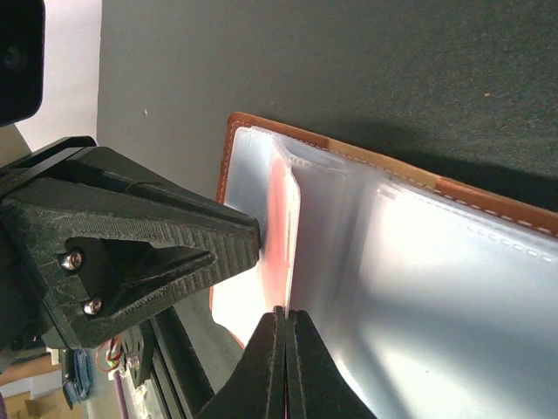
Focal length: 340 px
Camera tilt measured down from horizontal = 37 deg
